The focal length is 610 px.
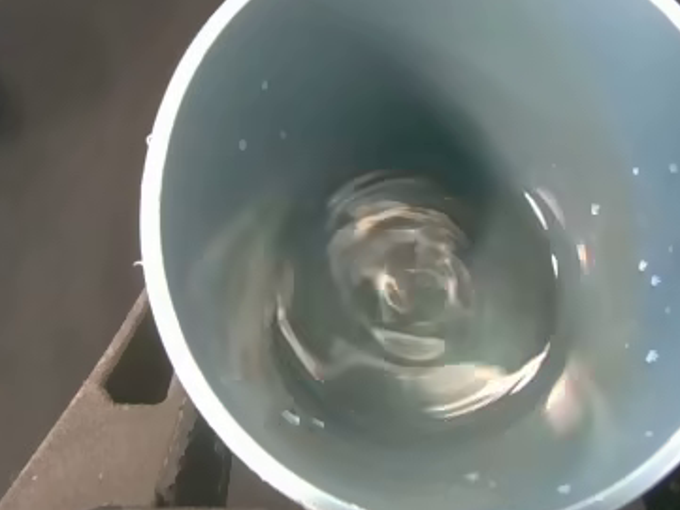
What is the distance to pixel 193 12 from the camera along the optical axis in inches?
9.86

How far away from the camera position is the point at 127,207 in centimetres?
23.3

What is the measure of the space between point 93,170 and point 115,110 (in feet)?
0.084

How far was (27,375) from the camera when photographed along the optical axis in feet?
0.727

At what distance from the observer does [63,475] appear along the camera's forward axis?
86 millimetres

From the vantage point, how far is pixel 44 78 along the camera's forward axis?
0.250m

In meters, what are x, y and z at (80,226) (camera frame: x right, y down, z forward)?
(-0.096, -0.011, 0.233)

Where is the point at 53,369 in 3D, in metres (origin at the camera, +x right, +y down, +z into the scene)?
(-0.100, 0.040, 0.221)

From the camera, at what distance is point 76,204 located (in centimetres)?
23.5

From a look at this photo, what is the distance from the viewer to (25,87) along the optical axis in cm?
25.0

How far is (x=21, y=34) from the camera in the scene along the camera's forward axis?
25.6 cm

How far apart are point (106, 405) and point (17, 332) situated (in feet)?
0.497

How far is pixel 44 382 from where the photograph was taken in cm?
22.0

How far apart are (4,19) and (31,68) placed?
1.08 inches

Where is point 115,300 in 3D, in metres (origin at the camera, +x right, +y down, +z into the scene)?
(-0.080, 0.016, 0.225)
